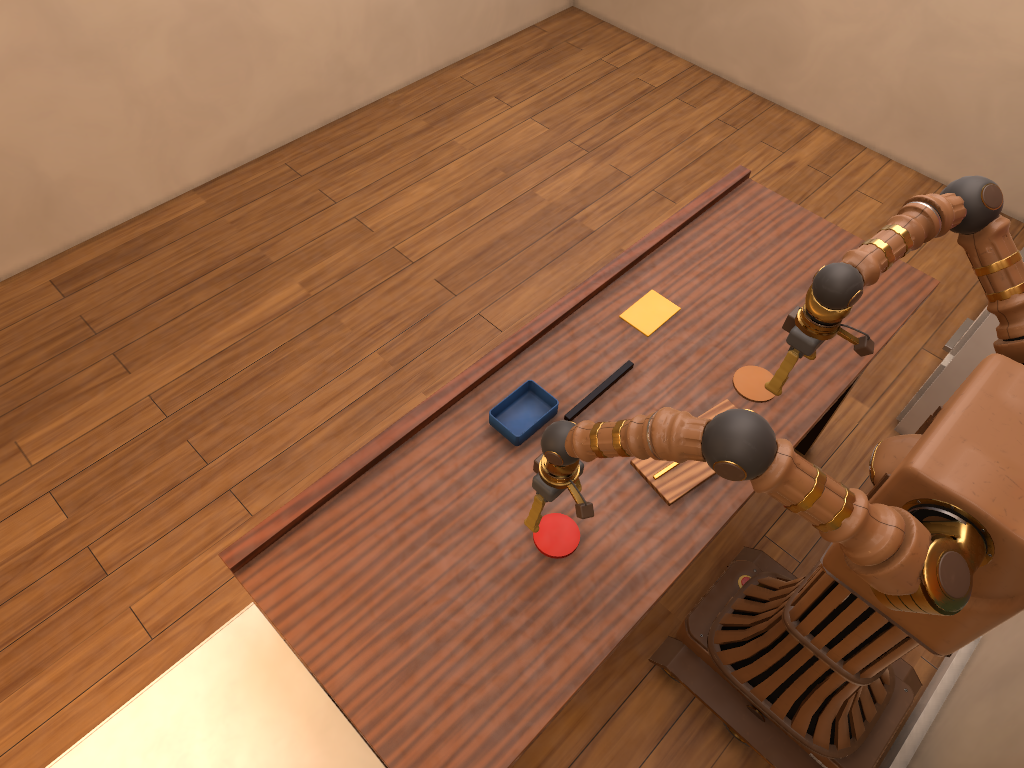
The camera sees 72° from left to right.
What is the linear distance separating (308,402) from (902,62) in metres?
2.946

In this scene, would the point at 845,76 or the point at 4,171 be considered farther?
the point at 845,76

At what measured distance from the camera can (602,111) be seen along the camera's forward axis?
11.855 feet

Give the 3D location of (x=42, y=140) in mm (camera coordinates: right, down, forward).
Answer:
(-1720, -892, 2601)

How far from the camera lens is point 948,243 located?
307.9 cm

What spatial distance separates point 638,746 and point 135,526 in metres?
1.611

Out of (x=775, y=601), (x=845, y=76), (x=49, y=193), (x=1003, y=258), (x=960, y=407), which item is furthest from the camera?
(x=845, y=76)

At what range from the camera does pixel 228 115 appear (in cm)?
307.6

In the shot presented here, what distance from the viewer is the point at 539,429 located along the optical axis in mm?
1513

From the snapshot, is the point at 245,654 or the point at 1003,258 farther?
the point at 245,654

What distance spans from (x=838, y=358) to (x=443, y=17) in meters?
2.887

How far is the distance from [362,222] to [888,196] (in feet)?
7.835

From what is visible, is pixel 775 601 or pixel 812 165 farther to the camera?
pixel 812 165

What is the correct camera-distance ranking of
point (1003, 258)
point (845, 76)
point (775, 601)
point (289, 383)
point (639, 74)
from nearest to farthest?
point (1003, 258), point (775, 601), point (289, 383), point (845, 76), point (639, 74)

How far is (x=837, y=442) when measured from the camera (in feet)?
8.023

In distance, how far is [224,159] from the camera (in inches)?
125.46

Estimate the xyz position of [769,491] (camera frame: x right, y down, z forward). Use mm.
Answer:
(333, 139, 920)

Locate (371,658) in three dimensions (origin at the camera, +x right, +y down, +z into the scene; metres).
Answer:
(-0.242, 0.472, 1.221)

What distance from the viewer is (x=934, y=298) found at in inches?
113.23

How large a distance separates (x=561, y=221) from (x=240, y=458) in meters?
1.648

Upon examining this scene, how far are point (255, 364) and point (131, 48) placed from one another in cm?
127.1

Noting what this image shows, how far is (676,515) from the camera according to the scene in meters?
1.400

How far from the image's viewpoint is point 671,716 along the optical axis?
6.249 feet
